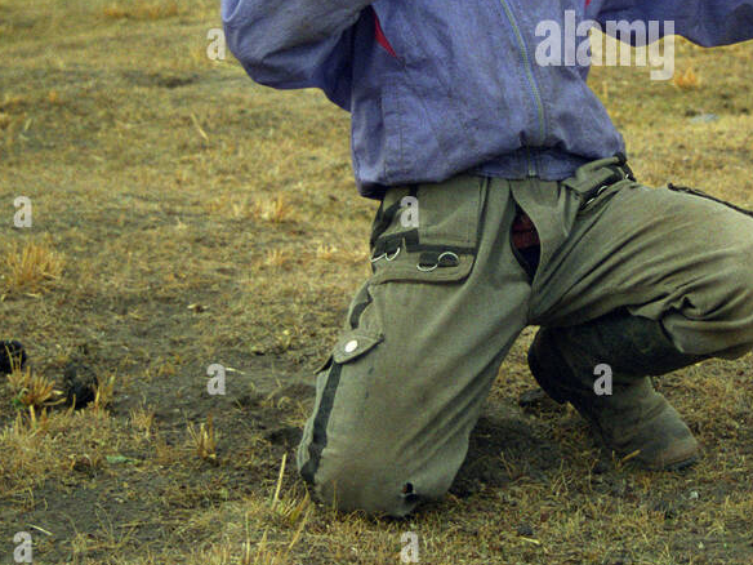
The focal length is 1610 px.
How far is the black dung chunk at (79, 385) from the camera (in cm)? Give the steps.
Edge pixels: (77, 360), (77, 409)
Actual span ~ 14.2 cm
Span in the image = 409 - 360 = 49 px
Distance = focal length * actual span / span in the image = 1610 * 14.2 / 49 = 466.6 cm
